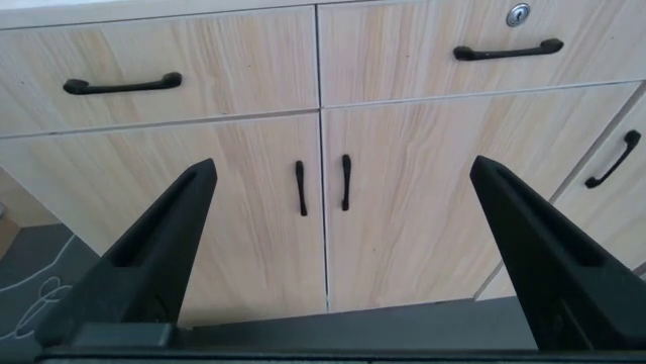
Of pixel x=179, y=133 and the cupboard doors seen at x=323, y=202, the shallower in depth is pixel x=179, y=133.
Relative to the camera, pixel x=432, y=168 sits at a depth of 58.0 cm.
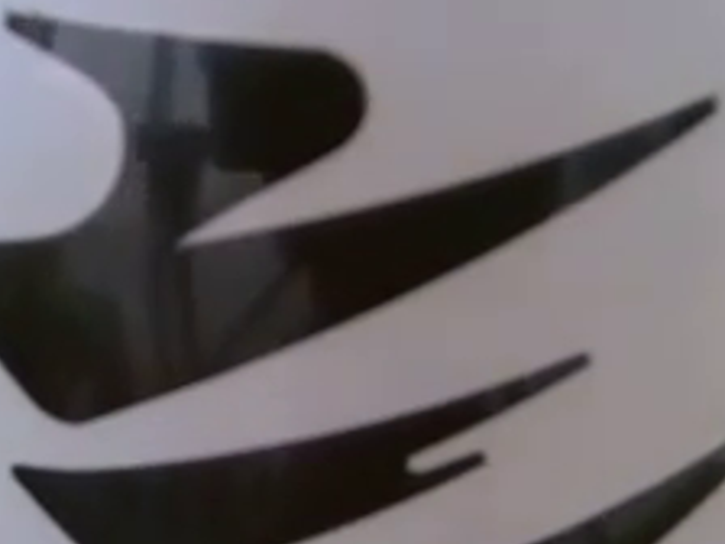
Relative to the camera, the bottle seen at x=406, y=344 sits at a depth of 5.5 cm.
